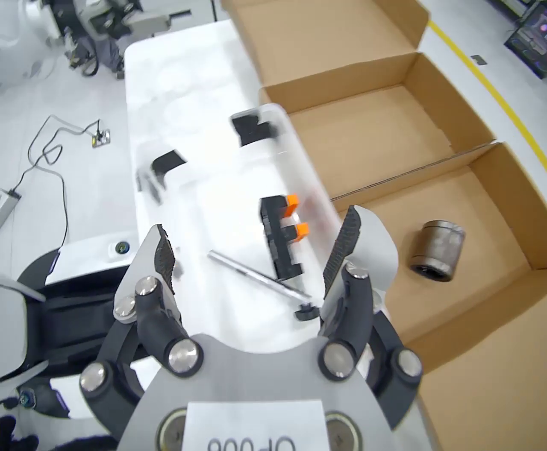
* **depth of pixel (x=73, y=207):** 1121 millimeters
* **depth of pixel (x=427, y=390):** 193 millimeters
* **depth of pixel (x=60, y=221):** 1088 millimeters
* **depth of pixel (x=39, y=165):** 1203 millimeters
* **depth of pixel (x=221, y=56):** 449 millimeters
